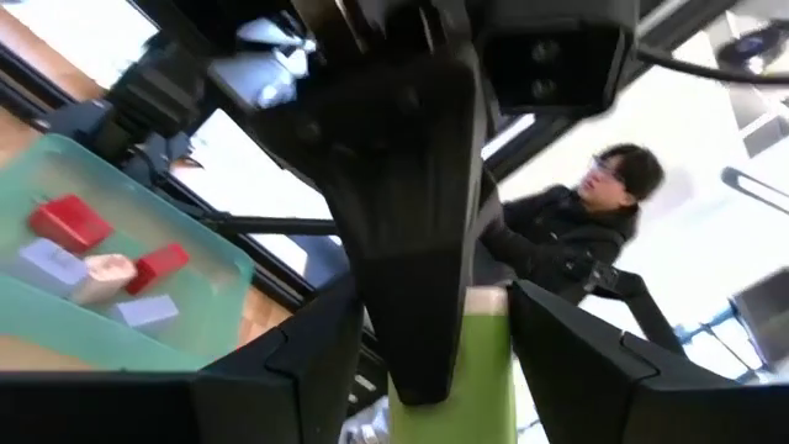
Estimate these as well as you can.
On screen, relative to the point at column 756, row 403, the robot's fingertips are higher.
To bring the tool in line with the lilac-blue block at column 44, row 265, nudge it left.
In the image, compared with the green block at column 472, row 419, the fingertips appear higher.
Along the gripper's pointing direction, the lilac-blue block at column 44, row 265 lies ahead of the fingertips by 0.198 m.
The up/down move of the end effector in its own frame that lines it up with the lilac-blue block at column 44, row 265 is 0.087 m down.
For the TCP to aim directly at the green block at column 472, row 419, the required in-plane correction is 0.008 m to the right and 0.021 m down.
